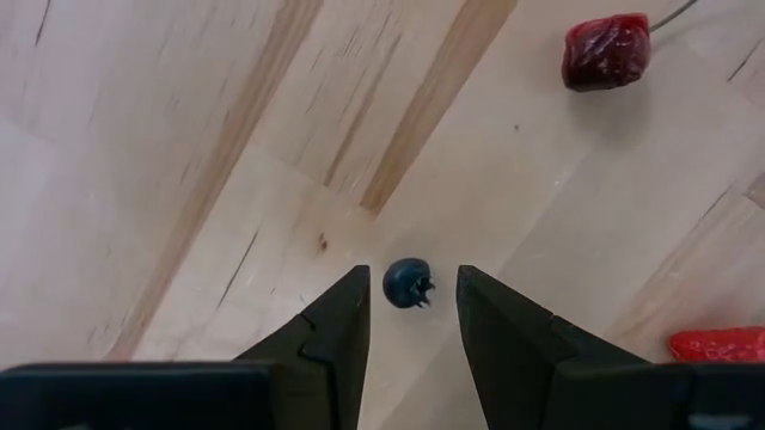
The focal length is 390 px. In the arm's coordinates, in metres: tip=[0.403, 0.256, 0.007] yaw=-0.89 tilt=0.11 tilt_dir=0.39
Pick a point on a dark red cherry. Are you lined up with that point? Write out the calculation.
Dark red cherry: pixel (607, 50)
Going straight down, the gripper lands at: (418, 278)
Error right in the image ~ 0.045 m
Error up in the image ~ 0.062 m
Image right, in the arm's axes = (cos(yaw), sin(yaw)) = (cos(-0.89), sin(-0.89)) = (0.629, -0.777)
Image up, in the arm's axes = (-sin(yaw), cos(yaw)) = (0.777, 0.629)
Move = error right * image right + error up * image up = 0.045 * (0.629, -0.777) + 0.062 * (0.777, 0.629) = (0.076, 0.004) m
New position = tip + move = (0.403, 0.256) + (0.076, 0.004) = (0.479, 0.260) m
Distance to move = sqrt(0.076**2 + 0.004**2) = 0.076 m
Lined up (within 0.02 m)? 0.076 >= 0.02, so no
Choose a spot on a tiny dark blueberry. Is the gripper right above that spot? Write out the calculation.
Tiny dark blueberry: pixel (407, 284)
Going straight down, the gripper lands at: (418, 278)
Error right in the image ~ -0.003 m
Error up in the image ~ -0.002 m
Image right, in the arm's axes = (cos(yaw), sin(yaw)) = (cos(-0.89), sin(-0.89)) = (0.629, -0.777)
Image up, in the arm's axes = (-sin(yaw), cos(yaw)) = (0.777, 0.629)
Move = error right * image right + error up * image up = -0.003 * (0.629, -0.777) + (-0.002) * (0.777, 0.629) = (-0.003, 0.001) m
New position = tip + move = (0.403, 0.256) + (-0.003, 0.001) = (0.400, 0.257) m
Distance to move = sqrt((-0.003)**2 + 0.001**2) = 0.003 m
Lined up (within 0.02 m)? 0.003 < 0.02, so yes
